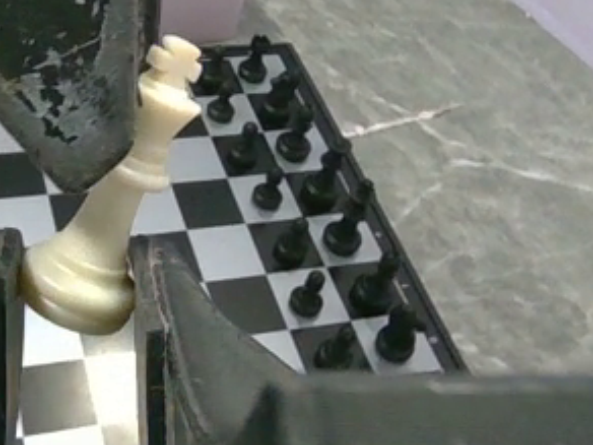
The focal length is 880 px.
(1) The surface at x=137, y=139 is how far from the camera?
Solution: I'd say 0.130 m.
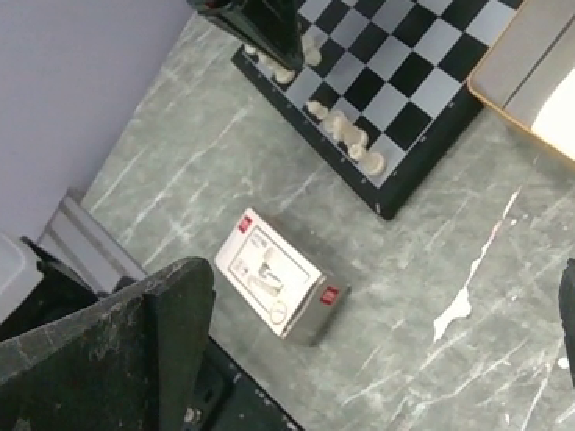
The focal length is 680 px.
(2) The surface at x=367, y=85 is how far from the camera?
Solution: I'd say 0.531 m.
